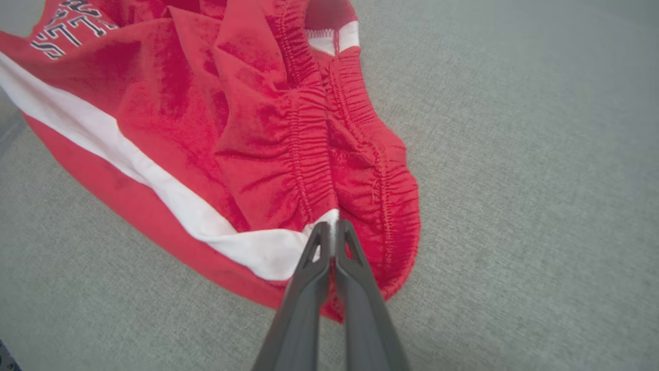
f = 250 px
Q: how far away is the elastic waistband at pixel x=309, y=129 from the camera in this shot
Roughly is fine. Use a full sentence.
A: The distance from the camera to the elastic waistband at pixel x=309, y=129 is 11 cm.
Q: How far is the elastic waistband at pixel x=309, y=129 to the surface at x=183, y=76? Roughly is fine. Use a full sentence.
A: distance from the elastic waistband at pixel x=309, y=129 to the surface at x=183, y=76 is roughly 8 cm
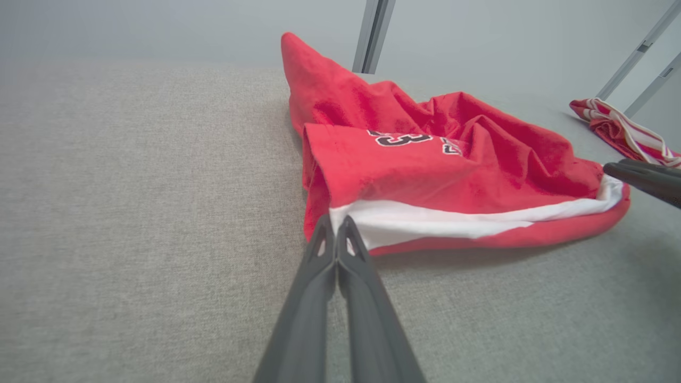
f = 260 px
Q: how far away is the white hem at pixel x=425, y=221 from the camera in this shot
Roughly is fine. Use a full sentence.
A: The distance from the camera to the white hem at pixel x=425, y=221 is 13 cm.
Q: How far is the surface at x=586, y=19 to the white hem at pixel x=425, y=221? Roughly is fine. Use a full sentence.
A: distance from the surface at x=586, y=19 to the white hem at pixel x=425, y=221 is roughly 106 cm
